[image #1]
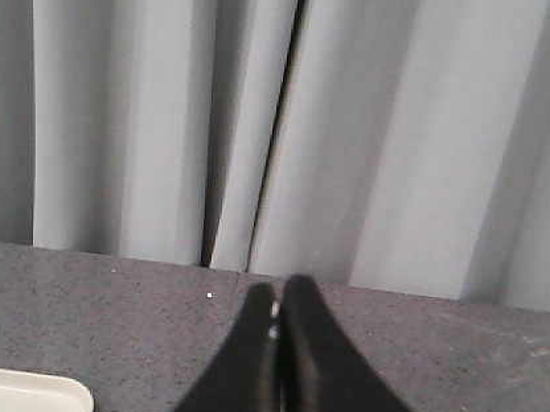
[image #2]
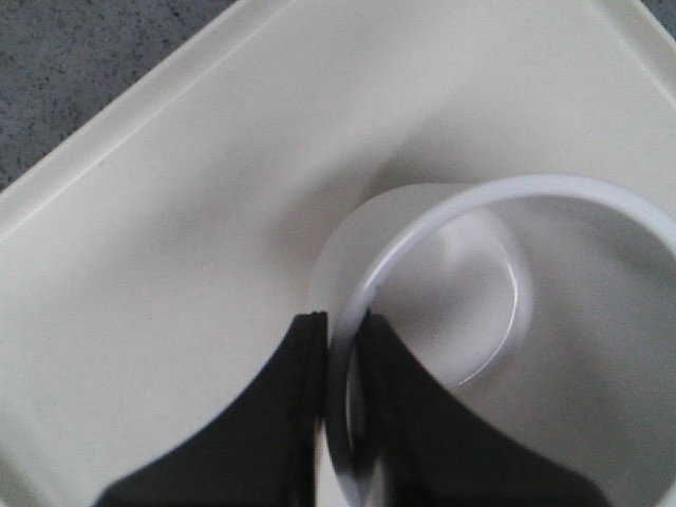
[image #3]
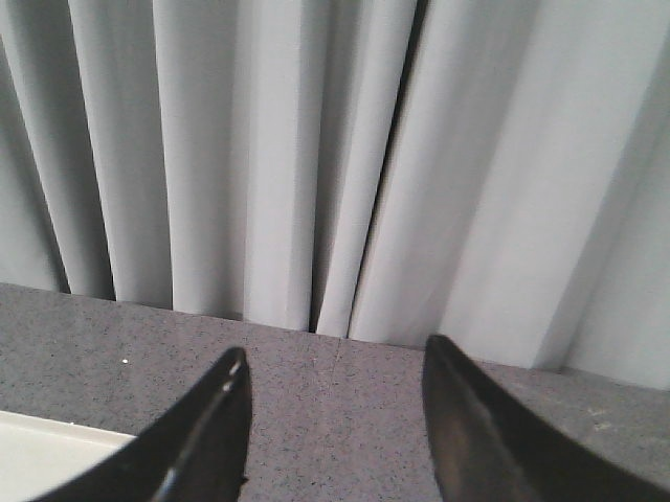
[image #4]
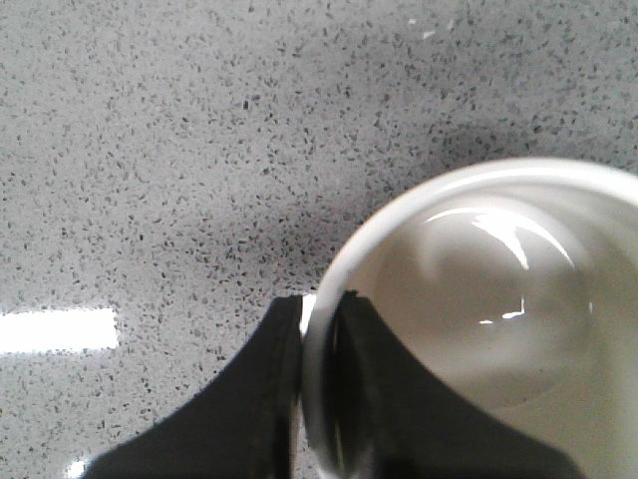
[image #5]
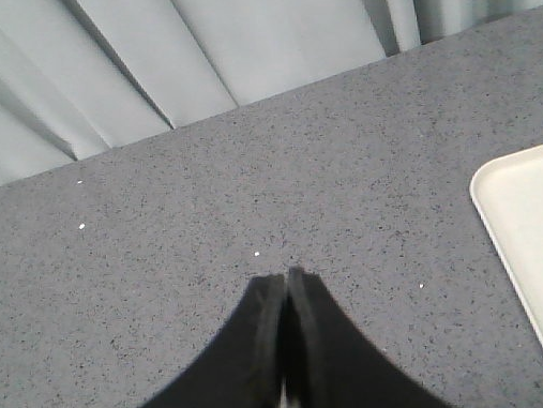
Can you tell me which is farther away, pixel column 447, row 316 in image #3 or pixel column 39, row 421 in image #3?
pixel column 447, row 316 in image #3
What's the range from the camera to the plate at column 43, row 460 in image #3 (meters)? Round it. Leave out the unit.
0.49
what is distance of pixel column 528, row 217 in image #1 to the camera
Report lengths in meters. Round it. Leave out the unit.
0.72
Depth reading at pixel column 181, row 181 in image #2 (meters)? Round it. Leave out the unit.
0.21
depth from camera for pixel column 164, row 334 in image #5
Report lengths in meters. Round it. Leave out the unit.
0.49
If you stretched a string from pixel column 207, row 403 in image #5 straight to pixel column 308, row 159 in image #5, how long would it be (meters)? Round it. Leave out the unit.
0.50
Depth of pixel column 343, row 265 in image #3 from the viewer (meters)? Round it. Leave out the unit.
0.62
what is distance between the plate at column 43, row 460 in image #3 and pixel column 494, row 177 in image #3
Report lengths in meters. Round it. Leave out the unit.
0.54
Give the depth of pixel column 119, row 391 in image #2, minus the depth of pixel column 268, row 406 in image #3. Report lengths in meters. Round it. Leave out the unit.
-0.37
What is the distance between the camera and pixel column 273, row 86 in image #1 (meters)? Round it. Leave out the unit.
0.63
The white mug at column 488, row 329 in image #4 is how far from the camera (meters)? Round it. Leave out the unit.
0.18
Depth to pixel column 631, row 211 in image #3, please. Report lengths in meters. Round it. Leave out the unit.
0.58
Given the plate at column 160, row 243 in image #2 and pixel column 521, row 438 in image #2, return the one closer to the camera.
pixel column 521, row 438 in image #2
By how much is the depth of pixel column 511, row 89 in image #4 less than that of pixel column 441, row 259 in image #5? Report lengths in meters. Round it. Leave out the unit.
0.26
